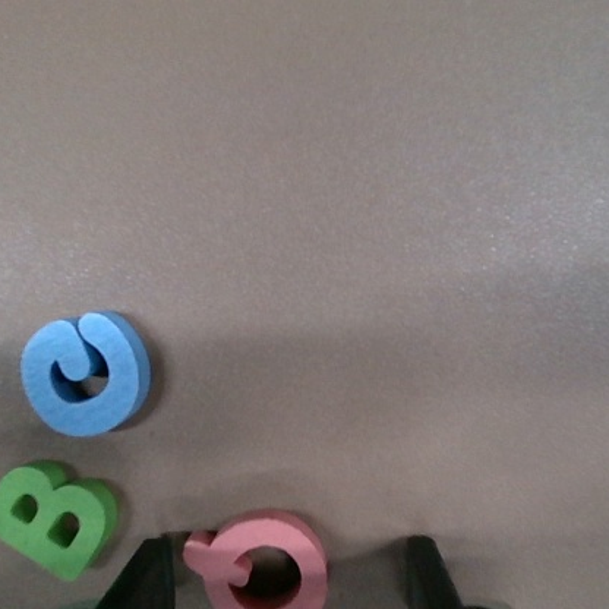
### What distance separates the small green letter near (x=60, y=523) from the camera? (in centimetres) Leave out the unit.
15.0

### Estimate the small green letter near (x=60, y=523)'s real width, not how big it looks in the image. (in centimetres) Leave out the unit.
3.2

